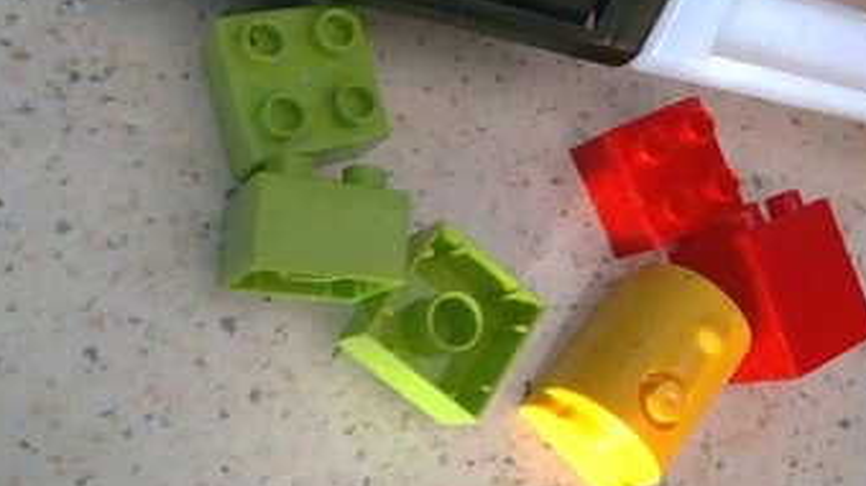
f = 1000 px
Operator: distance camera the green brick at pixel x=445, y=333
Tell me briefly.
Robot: Somewhere near 21.8 centimetres.
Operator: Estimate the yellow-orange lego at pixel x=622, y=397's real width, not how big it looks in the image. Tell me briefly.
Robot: Around 3.4 centimetres, I'd say.
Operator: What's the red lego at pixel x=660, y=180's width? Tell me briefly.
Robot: Best guess: 3.6 centimetres.
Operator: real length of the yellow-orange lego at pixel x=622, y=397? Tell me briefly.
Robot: 5.4 centimetres end to end.
